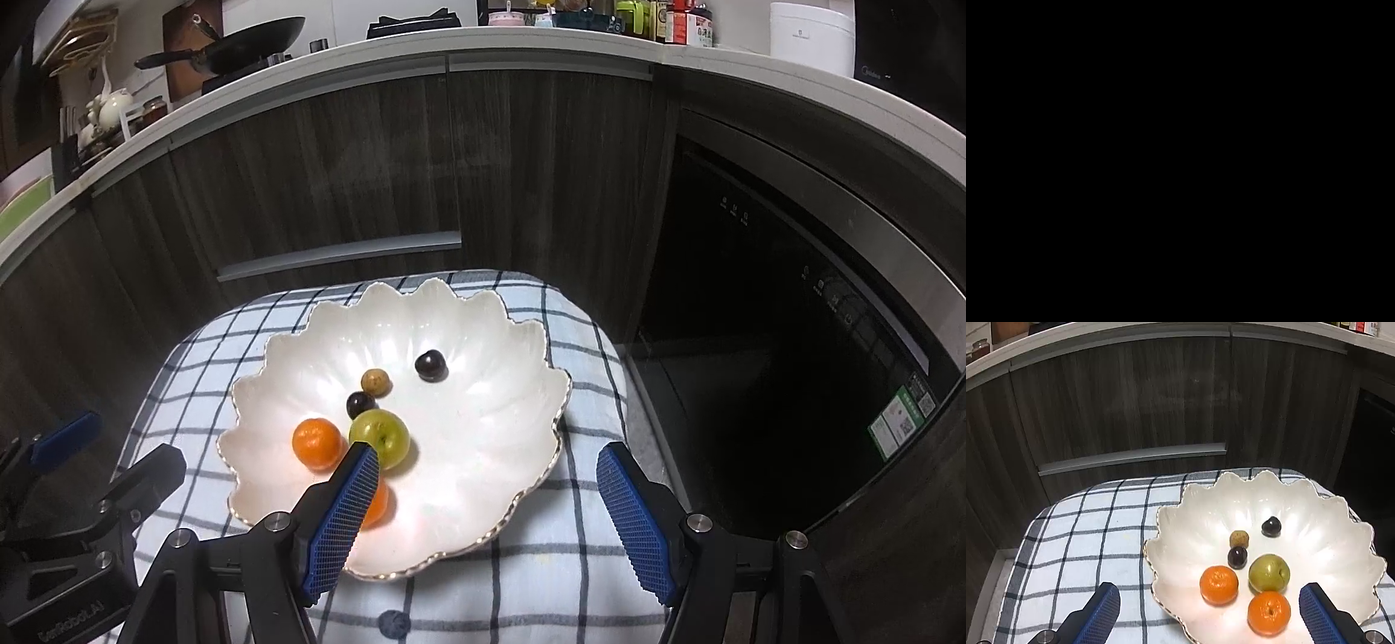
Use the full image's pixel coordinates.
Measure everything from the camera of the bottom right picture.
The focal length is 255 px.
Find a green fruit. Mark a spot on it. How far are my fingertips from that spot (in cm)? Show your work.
Where the fingertips would meet: at (1208, 582), depth ~ 13.1 cm
Green fruit: at (1269, 573), depth ~ 26.8 cm
Forward = object depth - fingertip depth = 26.8 - 13.1 = 13.7 cm
Right of the fingertips ~ 6.6 cm
Down from the fingertips ~ 2.8 cm
Total distance = sqrt(forward**2 + right**2 + down**2) = sqrt(13.7**2 + 6.6**2 + 2.8**2) = 15.5 cm
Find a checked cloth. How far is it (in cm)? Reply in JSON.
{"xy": [1080, 549], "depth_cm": 34.4}
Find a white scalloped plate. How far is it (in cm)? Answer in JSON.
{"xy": [1328, 525], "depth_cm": 34.1}
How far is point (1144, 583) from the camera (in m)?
0.312
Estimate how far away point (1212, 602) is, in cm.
27.8
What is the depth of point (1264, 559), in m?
0.277
